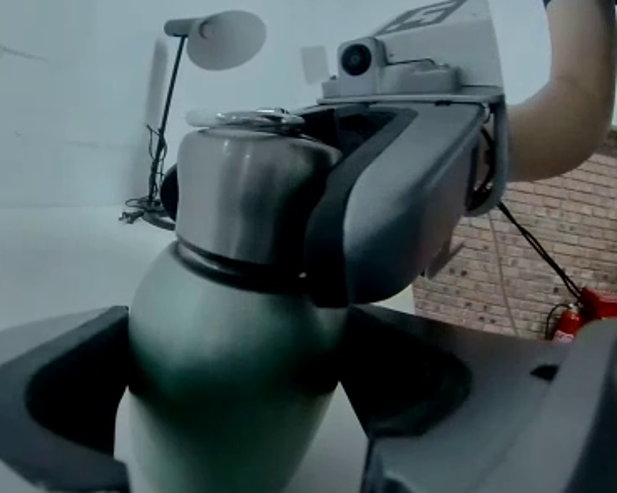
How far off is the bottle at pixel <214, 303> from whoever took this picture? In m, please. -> 0.079
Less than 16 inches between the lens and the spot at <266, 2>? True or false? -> false
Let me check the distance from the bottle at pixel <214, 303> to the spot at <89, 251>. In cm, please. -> 30.7
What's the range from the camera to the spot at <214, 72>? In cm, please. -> 64.1
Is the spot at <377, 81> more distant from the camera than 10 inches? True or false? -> false
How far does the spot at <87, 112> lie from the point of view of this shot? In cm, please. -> 33.0
